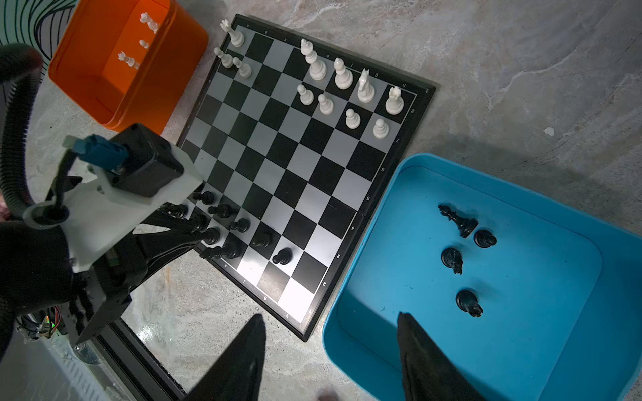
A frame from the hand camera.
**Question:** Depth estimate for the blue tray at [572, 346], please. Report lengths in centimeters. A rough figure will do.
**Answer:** 18 cm

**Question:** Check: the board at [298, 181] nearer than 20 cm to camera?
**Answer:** No

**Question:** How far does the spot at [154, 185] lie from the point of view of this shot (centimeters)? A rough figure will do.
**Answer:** 14 cm

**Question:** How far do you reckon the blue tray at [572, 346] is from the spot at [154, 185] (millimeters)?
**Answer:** 335 mm

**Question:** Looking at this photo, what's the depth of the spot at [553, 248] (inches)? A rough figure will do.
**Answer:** 8 in

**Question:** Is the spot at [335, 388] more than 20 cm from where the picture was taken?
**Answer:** Yes

